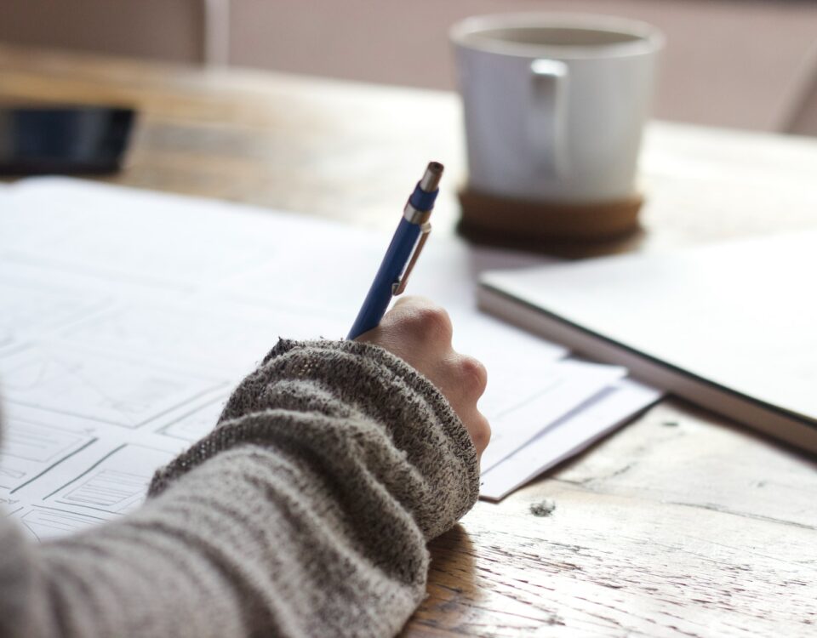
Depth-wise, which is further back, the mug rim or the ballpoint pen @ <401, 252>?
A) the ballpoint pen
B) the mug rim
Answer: B) the mug rim
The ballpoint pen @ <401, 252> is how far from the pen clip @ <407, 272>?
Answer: 0.7cm
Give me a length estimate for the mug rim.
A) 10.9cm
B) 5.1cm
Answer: A) 10.9cm
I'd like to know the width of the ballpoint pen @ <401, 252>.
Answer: 1.0cm
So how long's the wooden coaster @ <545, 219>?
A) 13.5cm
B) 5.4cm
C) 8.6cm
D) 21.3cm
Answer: C) 8.6cm
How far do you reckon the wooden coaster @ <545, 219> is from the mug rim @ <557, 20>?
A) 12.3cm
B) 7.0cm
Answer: A) 12.3cm
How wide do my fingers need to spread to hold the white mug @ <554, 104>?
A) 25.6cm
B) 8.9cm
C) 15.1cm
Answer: B) 8.9cm
